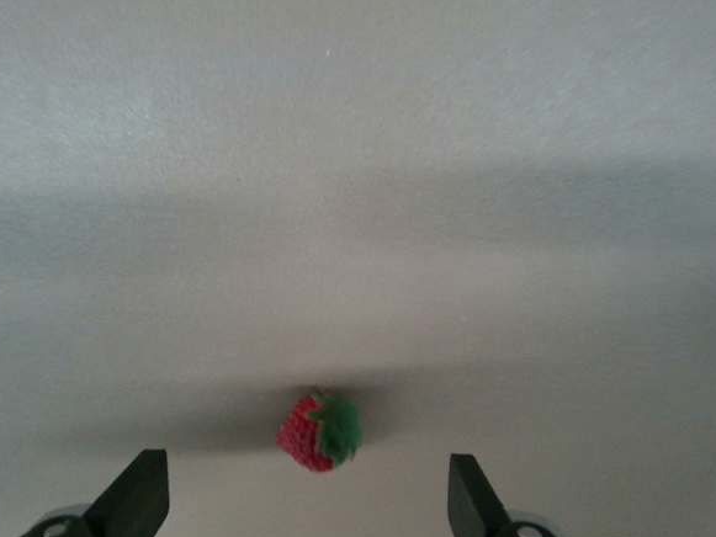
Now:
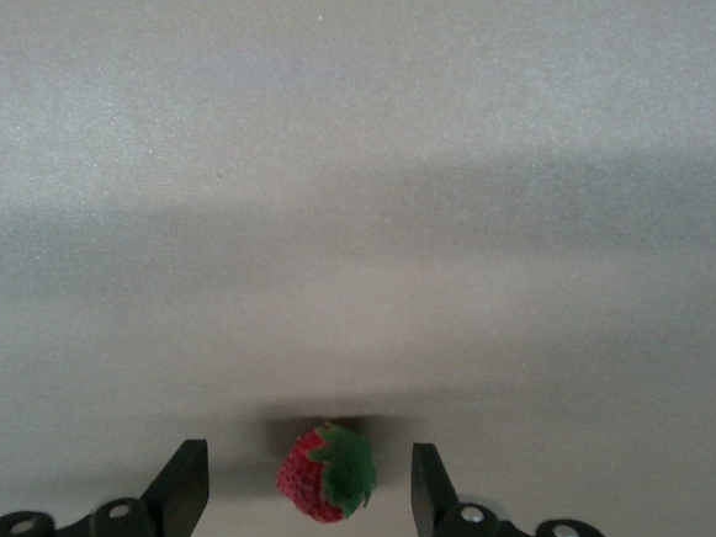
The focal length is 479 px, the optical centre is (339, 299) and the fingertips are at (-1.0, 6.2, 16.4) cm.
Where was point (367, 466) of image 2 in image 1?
[355, 426]
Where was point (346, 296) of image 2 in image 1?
[342, 284]
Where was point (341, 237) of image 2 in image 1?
[340, 234]
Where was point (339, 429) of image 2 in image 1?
[332, 396]
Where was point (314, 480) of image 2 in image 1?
[310, 436]
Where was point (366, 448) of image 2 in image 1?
[354, 412]
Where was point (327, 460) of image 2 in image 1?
[321, 419]
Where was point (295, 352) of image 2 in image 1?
[295, 330]
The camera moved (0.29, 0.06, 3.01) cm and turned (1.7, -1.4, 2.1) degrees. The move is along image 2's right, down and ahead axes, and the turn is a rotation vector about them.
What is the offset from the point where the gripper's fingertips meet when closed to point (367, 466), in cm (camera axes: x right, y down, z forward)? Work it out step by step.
Same point in image 1: (355, 426)
Lens distortion: small
With the camera's turn undone = (355, 426) rotated by (-1.7, 1.4, -2.1) degrees = (372, 441)
Parallax in y = 441 - 466 = -25 px
Pixels from centre = 441 - 299 = 142 px
Depth = (focal length × move down - pixels from centre × move ahead) / parallax = (479 × 0.06 - 142 × 3.01) / (-25) = (28.74 - 427.42) / (-25) = -398.68 / (-25) = 15.9 cm
Right of the camera = (x - centre x) × depth / focal length = (367 - 339) × 15.9 / 479 = 0.9 cm
Down from the camera = (y - centre y) × depth / focal length = (466 - 299) × 15.9 / 479 = 5.5 cm
From the fingertips = (right, down, depth) - fingertips = (0.9, 5.5, 15.9) - (-1.0, 6.2, 16.4) = (1.9, -0.7, -0.5) cm
Between the fingers? maybe
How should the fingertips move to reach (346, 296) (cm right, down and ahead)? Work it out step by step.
Same point in image 1: (342, 284)
Lens distortion: small
With the camera's turn undone = (342, 284) rotated by (-1.7, 1.4, -2.1) degrees = (353, 298)
Parallax in x = 353 - 346 = 7 px, too small to triangulate
Estimated depth ≈ 16.3 cm
Right of the camera = (x - centre x) × depth / focal length = (346 - 339) × 16.3 / 479 = 0.2 cm
Down from the camera = (y - centre y) × depth / focal length = (296 - 299) × 16.3 / 479 = -0.1 cm
From the fingertips = (right, down, depth) - fingertips = (0.2, -0.1, 16.3) - (-1.0, 6.2, 16.4) = (1.2, -6.3, -0.1) cm
Between the fingers? no
